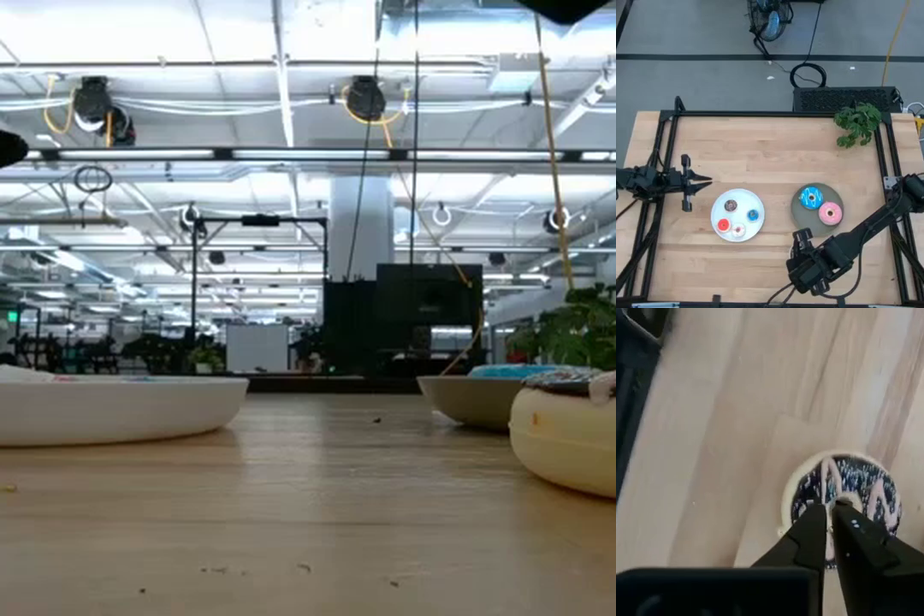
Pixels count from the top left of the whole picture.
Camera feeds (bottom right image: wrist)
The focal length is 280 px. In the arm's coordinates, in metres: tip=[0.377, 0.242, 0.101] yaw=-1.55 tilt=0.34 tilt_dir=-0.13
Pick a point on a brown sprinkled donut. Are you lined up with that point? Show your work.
Brown sprinkled donut: pixel (844, 493)
Where the gripper would land: (812, 489)
Error right in the image ~ 0.021 m
Error up in the image ~ -0.002 m
Image right, in the arm's axes = (cos(yaw), sin(yaw)) = (cos(-1.55), sin(-1.55)) = (0.021, -1.000)
Image up, in the arm's axes = (-sin(yaw), cos(yaw)) = (1.000, 0.021)
Move = error right * image right + error up * image up = 0.021 * (0.021, -1.000) + (-0.002) * (1.000, 0.021) = (-0.002, -0.021) m
New position = tip + move = (0.377, 0.242) + (-0.002, -0.021) = (0.375, 0.221) m
Length of the move = sqrt((-0.002)**2 + (-0.021)**2) = 0.021 m
Lined up (within 0.02 m)? 0.021 >= 0.02, so no
